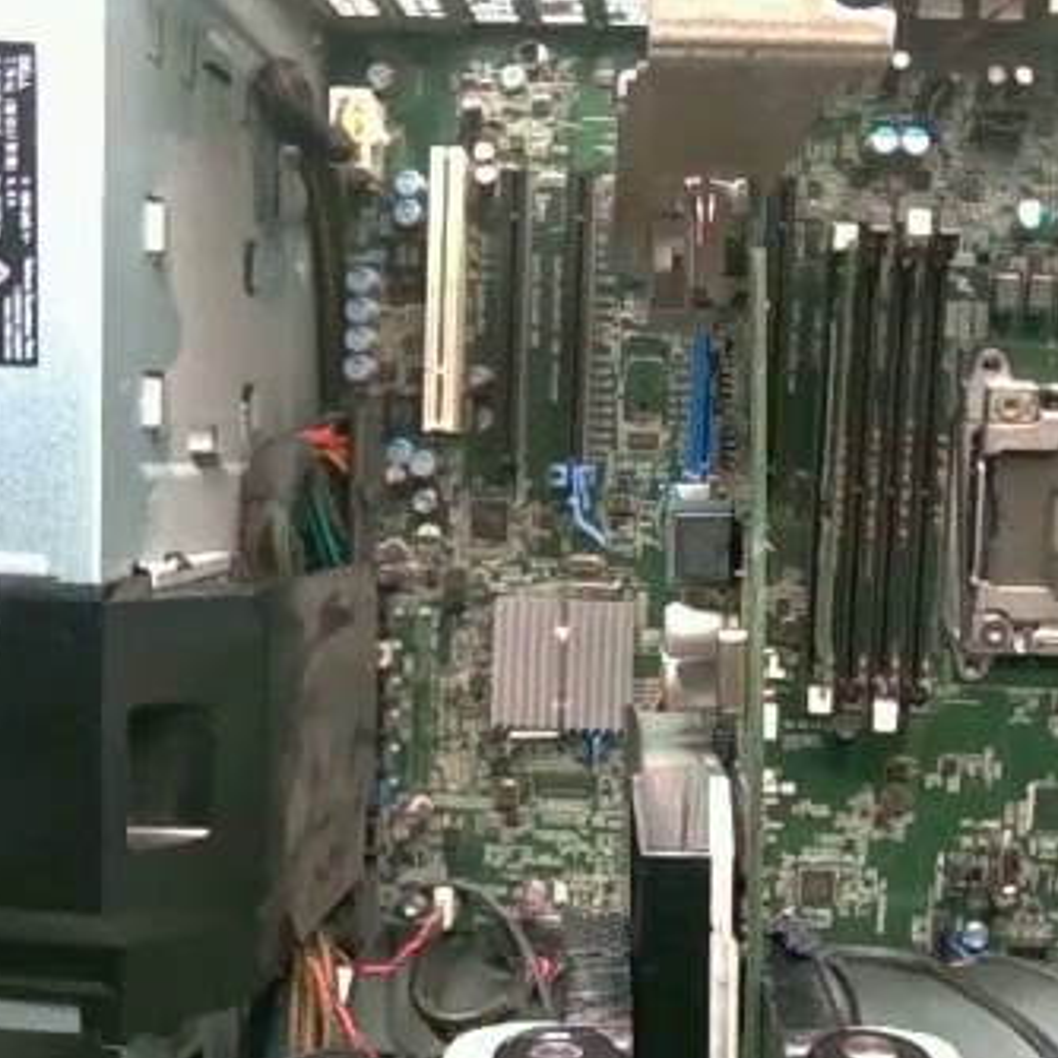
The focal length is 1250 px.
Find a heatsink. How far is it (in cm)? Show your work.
Location: (562, 663)
Edges: (563, 590), (563, 730)
Size in the image = 730 - 590 = 140 px
True size ≈ 4.4 cm
Depth = focal length * true size / size in the image = 1250 * 4.4 / 140 = 39.3 cm
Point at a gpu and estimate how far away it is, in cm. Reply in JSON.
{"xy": [682, 1008], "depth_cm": 12.4}
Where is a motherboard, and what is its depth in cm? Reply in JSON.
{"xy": [1046, 806], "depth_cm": 39.7}
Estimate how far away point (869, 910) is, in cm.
40.3
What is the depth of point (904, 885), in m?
0.401
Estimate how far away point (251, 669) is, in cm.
28.6
